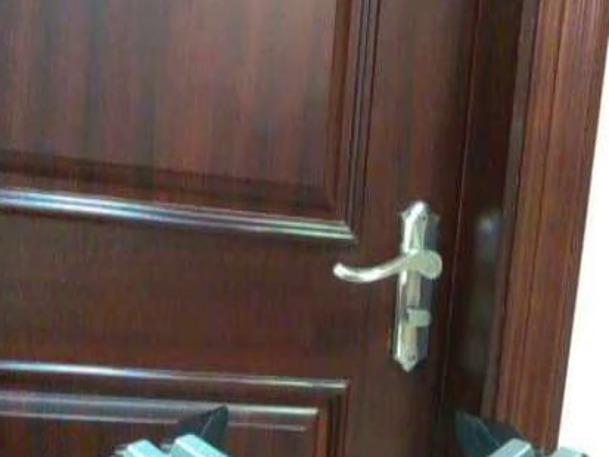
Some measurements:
In this image, the depth of the spot at <584, 251> is roughly 460 millimetres.
The range from the camera to the spot at <543, 274> is 437 millimetres.
From the viewpoint of this photo, the spot at <149, 382> is 514 millimetres away.
From where the picture was taken, the spot at <605, 84> is about 453 millimetres away.
The direct distance between the spot at <428, 314> and the spot at <605, 84> works out to 240 millimetres.
From the lens, the spot at <155, 428> is about 518 millimetres away.
The camera is separated from the spot at <428, 314> by 520 millimetres.
The camera is separated from the spot at <289, 25> by 509 millimetres.
